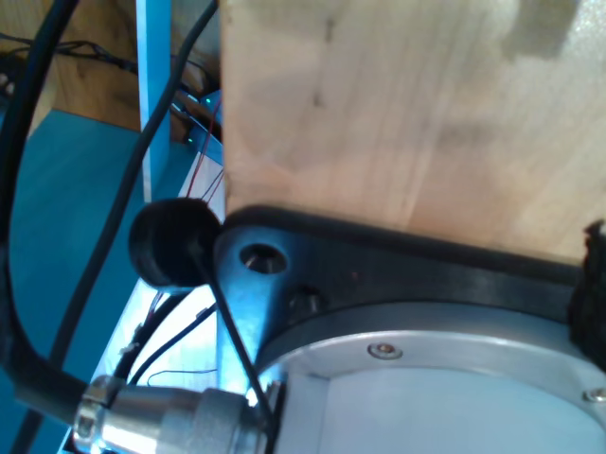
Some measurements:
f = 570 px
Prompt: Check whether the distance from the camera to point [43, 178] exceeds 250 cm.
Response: no

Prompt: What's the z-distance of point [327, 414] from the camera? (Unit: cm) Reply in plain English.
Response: Around 14.5 cm.

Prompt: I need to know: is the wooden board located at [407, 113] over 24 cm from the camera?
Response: no

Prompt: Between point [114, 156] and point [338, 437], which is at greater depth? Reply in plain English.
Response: Probably point [114, 156].

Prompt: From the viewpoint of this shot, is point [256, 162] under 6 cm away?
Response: no

